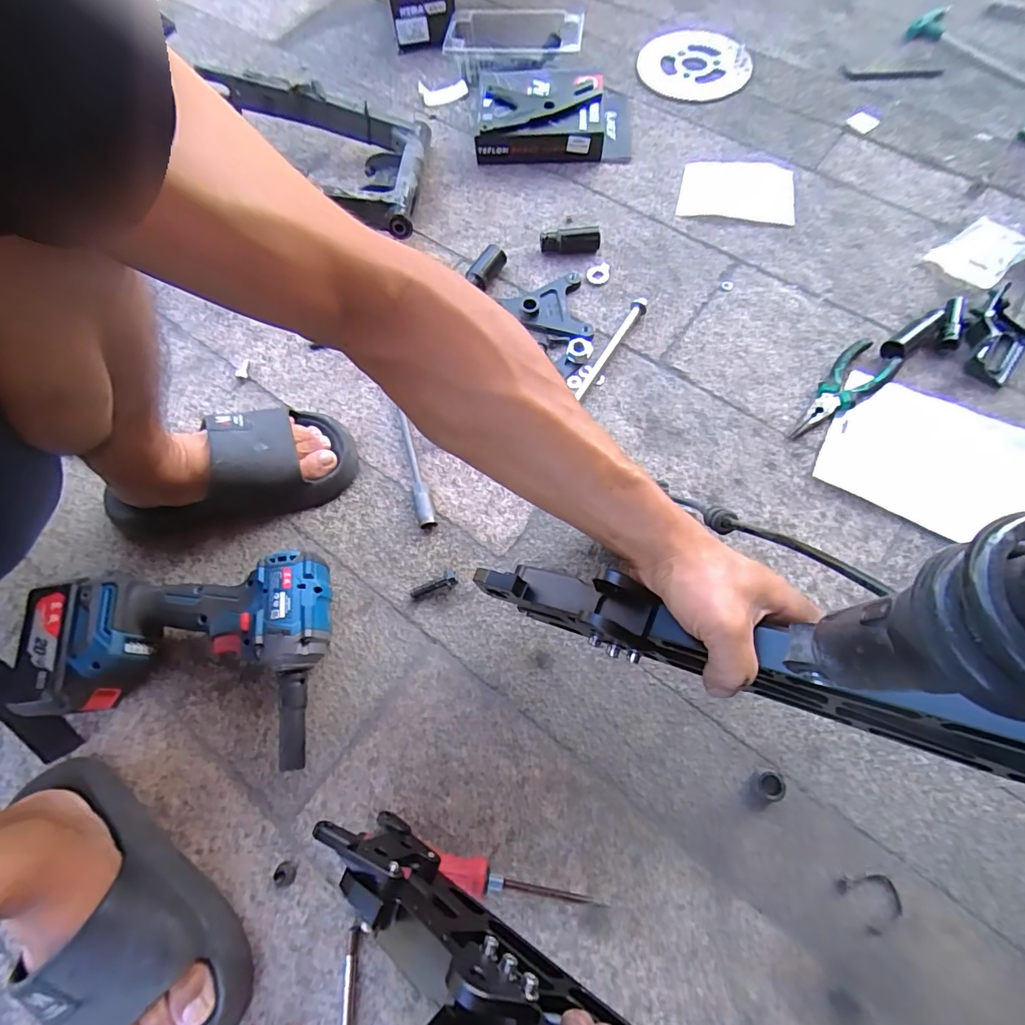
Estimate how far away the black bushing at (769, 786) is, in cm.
41.8
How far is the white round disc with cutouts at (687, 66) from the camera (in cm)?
78.7
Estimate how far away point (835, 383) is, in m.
0.542
